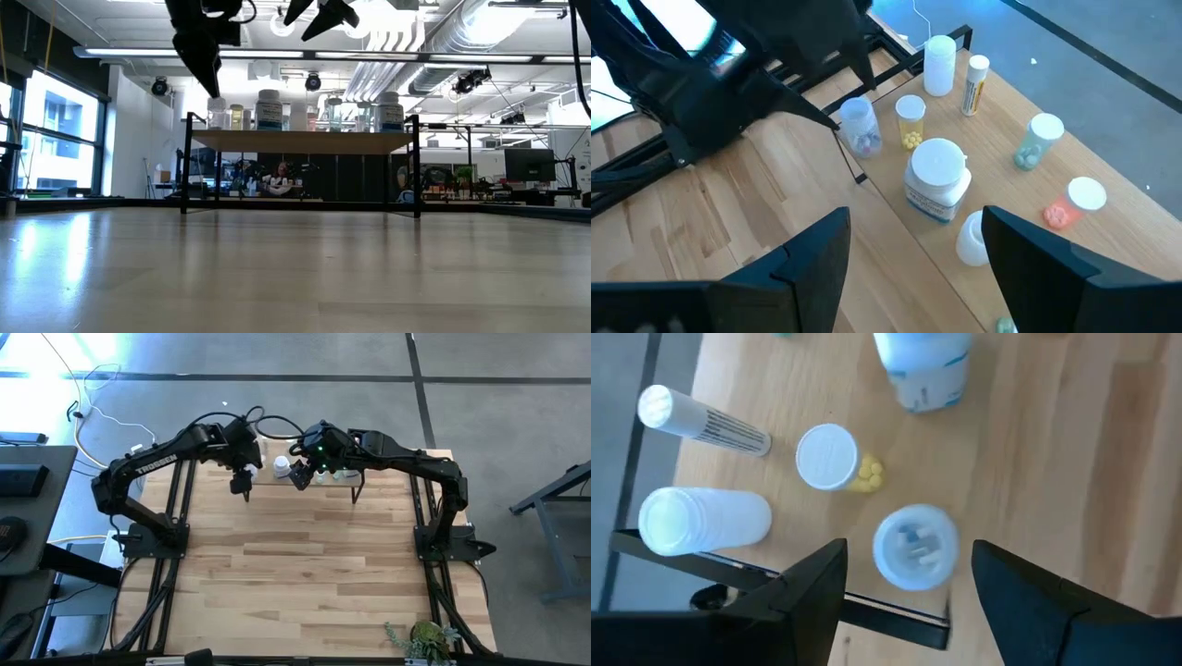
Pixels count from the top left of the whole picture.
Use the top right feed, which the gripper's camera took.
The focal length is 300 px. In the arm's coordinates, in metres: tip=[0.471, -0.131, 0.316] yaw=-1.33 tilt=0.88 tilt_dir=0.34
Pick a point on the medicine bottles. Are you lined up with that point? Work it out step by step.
Medicine bottles: at (938, 180)
Going straight down, the gripper lands at: (931, 303)
Error right in the picture ≈ 0.011 m
Error up in the picture ≈ 0.059 m
Picture right, in the arm's axes = (cos(yaw), sin(yaw)) = (cos(-1.33), sin(-1.33)) = (0.238, -0.971)
Picture up, in the arm's axes = (-sin(yaw), cos(yaw)) = (0.971, 0.238)
Move = error right × picture right + error up × picture up = 0.011 × (0.238, -0.971) + 0.059 × (0.971, 0.238) = (0.060, 0.003) m
Goal = tip + move = (0.471, -0.131) + (0.060, 0.003) = (0.531, -0.128) m
Distance to move = √(0.060² + 0.003²) = 0.060 m
Lined up (within 0.02 m)? 0.060 ≥ 0.02, so no
